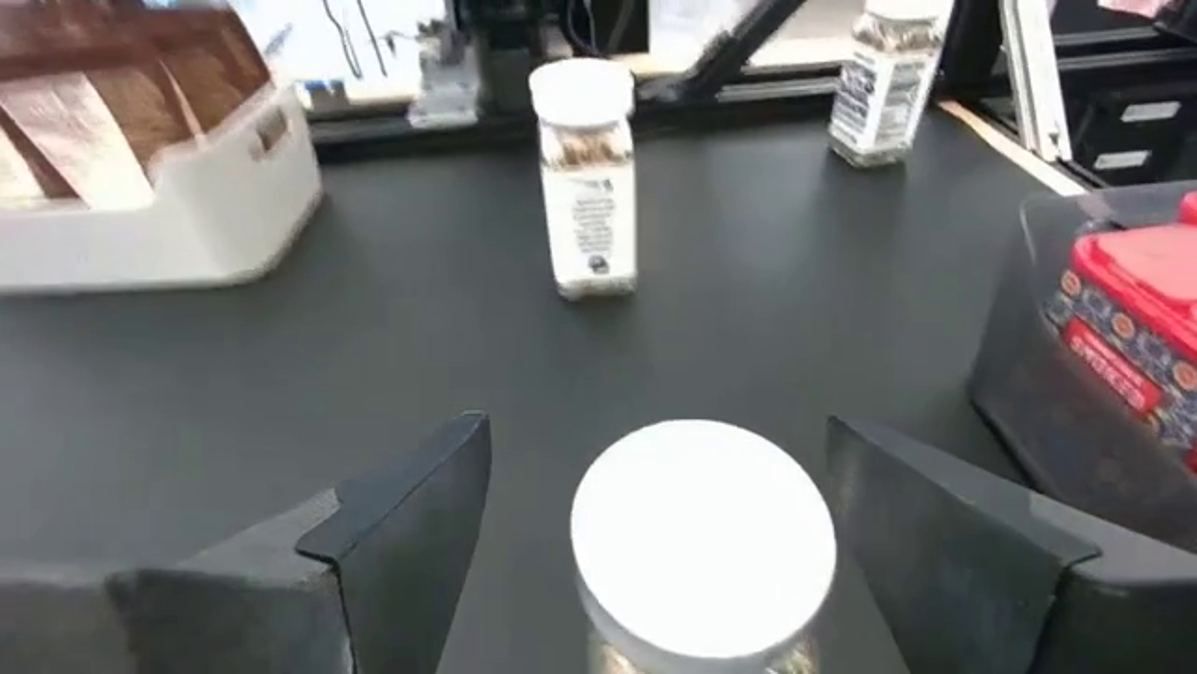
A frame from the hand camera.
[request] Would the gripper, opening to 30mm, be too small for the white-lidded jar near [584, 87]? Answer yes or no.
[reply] Yes.
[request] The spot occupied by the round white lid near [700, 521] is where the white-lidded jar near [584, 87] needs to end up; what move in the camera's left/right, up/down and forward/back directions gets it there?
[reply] Right 25mm, then down 144mm, then back 161mm.
